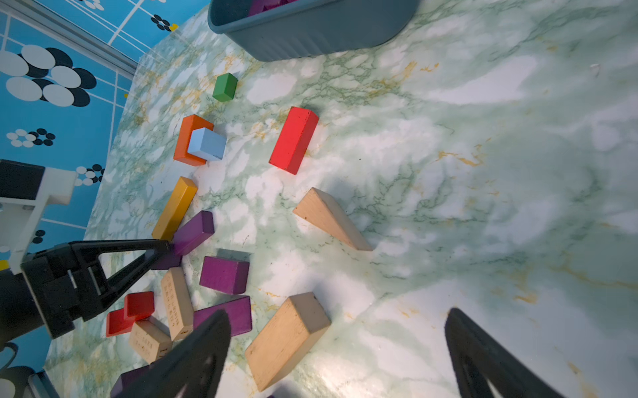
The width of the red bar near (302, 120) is 3 cm.
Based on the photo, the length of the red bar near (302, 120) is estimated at 6 cm.
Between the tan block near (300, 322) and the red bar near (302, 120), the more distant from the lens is the red bar.
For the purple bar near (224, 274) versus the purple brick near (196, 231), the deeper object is the purple brick.
